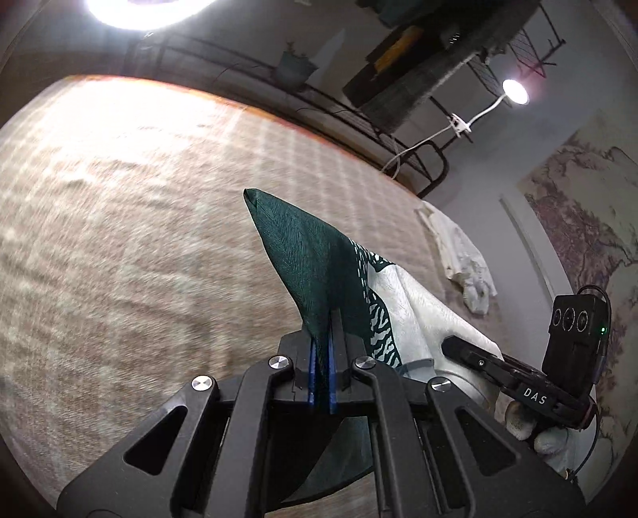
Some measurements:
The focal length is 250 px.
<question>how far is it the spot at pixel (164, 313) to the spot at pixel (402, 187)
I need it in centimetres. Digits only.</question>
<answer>52.8</answer>
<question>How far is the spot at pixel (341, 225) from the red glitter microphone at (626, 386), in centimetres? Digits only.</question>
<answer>Not in frame.</answer>
